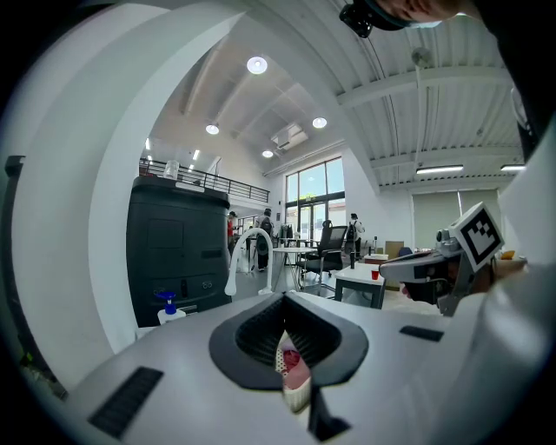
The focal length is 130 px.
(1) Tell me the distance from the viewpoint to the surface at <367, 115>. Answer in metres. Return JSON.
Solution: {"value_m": 1.400}
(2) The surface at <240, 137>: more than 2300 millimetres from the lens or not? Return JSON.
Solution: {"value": true}
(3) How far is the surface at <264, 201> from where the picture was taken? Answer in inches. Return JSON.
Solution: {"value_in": 278.8}
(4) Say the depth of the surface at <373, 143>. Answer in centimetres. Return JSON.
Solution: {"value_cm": 198.2}
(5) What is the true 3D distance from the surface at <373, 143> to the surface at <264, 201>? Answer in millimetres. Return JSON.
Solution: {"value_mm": 5766}
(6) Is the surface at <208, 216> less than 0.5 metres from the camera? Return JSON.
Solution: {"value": false}
